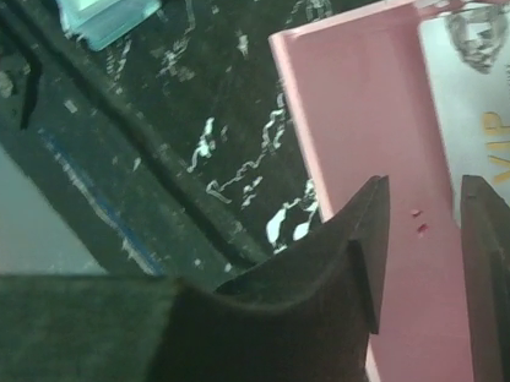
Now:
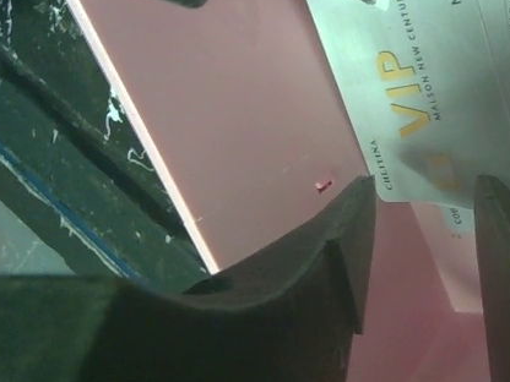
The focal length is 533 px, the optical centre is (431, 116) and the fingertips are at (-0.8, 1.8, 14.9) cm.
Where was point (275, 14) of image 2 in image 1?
[384, 75]
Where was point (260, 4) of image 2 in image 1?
[372, 66]
